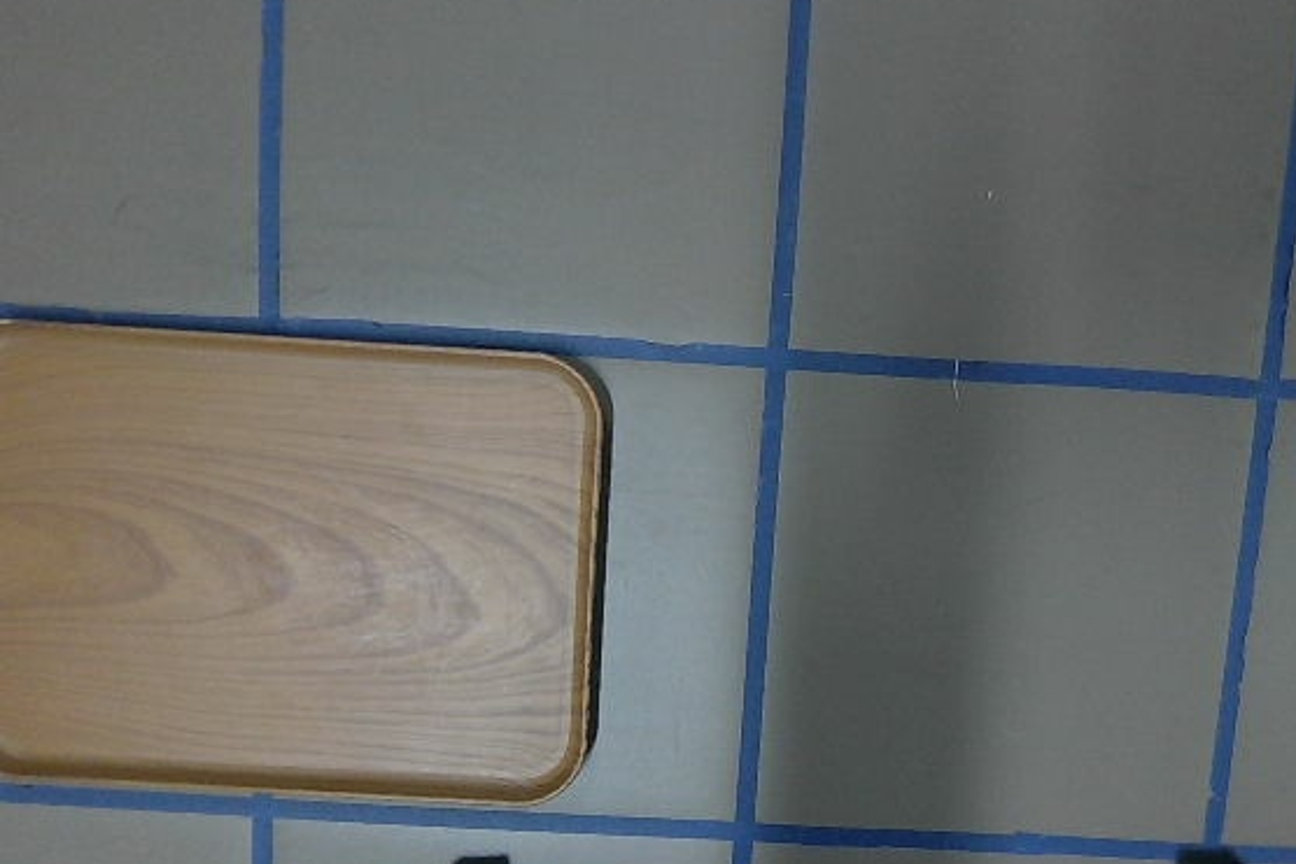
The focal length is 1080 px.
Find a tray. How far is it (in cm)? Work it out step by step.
Position in the image: (297, 562)
Edge pixels: (282, 791), (307, 340)
Size in the image = √((307 - 282)² + (791 - 340)²) = 452 px
Actual size ≈ 22.4 cm
Depth = focal length × actual size / size in the image = 1080 × 22.4 / 452 = 53.5 cm
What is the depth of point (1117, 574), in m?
0.54
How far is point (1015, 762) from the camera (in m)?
0.55
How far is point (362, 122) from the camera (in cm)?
50.2
